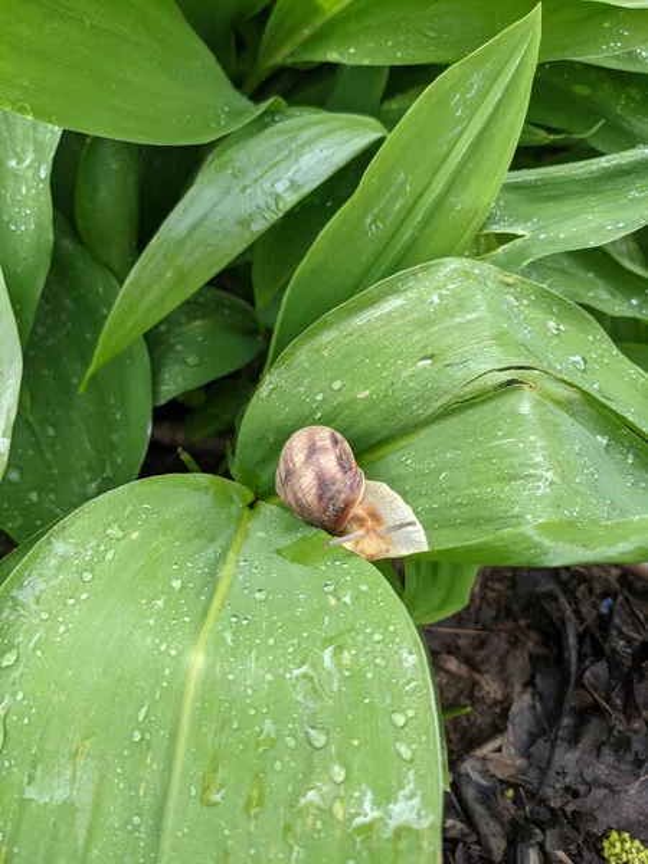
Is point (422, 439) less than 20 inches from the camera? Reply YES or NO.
YES.
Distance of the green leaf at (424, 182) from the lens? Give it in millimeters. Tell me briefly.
Seen from the camera, the green leaf at (424, 182) lies at a depth of 332 millimeters.
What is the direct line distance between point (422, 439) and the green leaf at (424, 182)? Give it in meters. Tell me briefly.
Between point (422, 439) and the green leaf at (424, 182), the distance is 0.09 meters.
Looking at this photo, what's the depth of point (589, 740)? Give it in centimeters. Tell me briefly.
In camera coordinates, point (589, 740) has a depth of 40 centimeters.
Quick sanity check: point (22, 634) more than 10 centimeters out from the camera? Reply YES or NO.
YES.
